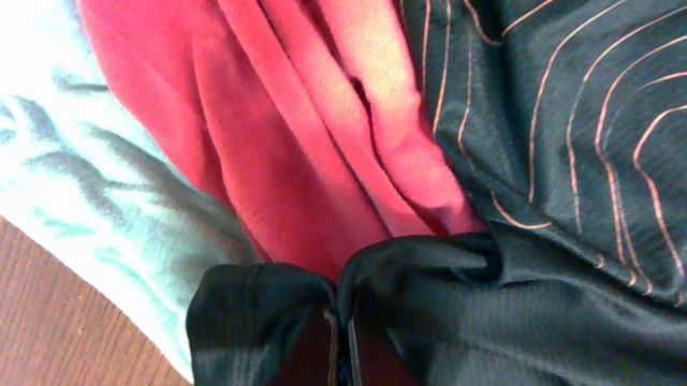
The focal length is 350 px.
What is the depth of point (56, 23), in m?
0.128
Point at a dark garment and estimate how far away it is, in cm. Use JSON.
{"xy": [540, 303], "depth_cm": 9.6}
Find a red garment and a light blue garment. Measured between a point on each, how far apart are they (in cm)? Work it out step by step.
Red garment: pixel (265, 86), depth ≈ 10.8 cm
Light blue garment: pixel (99, 198), depth ≈ 12.7 cm
Gap in the image plane ≈ 7.4 cm
Depth gap = 12.7 − 10.8 = 1.9 cm
Straight-line distance = √(gap in the image plane² + depth gap²) = √(7.4² + 1.9²) = 7.6 cm
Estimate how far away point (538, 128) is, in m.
0.094
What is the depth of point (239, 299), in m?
0.106
